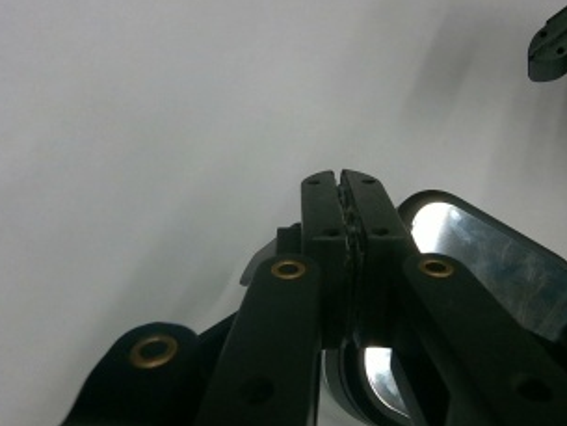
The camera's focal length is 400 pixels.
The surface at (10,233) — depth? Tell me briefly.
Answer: Looking through the camera, the surface at (10,233) is about 0.181 meters away.
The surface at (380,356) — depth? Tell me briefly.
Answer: Looking through the camera, the surface at (380,356) is about 0.095 meters away.
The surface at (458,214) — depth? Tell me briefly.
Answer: Looking through the camera, the surface at (458,214) is about 0.130 meters away.
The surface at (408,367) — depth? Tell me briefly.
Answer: Looking through the camera, the surface at (408,367) is about 0.075 meters away.
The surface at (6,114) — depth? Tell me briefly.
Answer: Looking through the camera, the surface at (6,114) is about 0.200 meters away.
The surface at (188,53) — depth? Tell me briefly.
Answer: Looking through the camera, the surface at (188,53) is about 0.233 meters away.
